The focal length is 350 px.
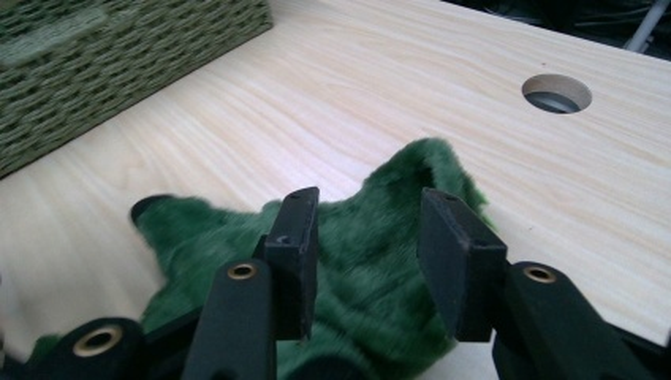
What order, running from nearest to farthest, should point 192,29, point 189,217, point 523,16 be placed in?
point 189,217 → point 192,29 → point 523,16

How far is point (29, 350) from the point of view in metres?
0.198

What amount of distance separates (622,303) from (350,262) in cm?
14.0

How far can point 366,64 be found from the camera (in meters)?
0.322

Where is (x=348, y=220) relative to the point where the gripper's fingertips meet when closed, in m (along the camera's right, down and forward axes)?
(-0.001, 0.012, 0.090)

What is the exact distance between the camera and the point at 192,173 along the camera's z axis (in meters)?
0.265

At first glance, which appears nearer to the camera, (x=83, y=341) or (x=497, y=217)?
(x=83, y=341)

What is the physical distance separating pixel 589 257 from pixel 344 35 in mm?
291

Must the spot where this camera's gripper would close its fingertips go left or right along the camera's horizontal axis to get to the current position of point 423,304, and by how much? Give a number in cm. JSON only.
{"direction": "right", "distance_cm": 3.0}

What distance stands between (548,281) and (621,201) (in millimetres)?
196

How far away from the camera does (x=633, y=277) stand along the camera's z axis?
0.595 ft

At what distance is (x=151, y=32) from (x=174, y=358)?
327mm

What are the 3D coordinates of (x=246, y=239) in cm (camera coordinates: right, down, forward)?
(-4.4, 2.5, 17.1)

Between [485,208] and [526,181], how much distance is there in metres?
0.036

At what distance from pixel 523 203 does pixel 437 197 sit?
0.151m

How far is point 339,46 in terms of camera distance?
345 mm

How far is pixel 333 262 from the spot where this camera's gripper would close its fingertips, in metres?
0.081

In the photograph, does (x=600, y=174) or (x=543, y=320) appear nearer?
(x=543, y=320)

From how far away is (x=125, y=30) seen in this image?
29.2 cm

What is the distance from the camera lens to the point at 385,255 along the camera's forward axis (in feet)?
0.608

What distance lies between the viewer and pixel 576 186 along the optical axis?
0.717 feet

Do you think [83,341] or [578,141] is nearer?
[83,341]

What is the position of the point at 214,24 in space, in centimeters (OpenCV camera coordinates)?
(-12.0, -16.4, 34.0)

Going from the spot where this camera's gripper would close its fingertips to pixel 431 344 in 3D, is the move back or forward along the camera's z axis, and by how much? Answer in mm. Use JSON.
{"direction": "forward", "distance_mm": 27}

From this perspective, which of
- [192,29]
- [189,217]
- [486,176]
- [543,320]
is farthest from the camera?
[192,29]

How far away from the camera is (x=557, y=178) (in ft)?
0.733

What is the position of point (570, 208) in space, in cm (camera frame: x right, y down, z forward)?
(14.5, 1.1, 21.0)
